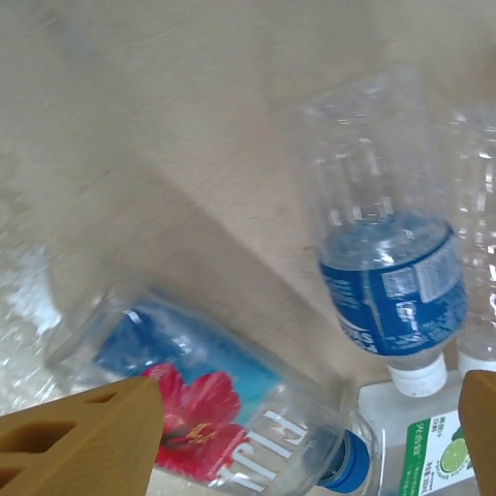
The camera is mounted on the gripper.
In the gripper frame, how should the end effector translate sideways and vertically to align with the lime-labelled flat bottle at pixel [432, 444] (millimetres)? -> Right 72 mm, down 131 mm.
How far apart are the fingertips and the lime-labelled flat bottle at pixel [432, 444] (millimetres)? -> About 173 mm.
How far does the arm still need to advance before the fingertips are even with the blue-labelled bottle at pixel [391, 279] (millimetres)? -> About 73 mm.
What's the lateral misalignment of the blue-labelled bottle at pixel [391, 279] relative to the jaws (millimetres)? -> Right 34 mm.
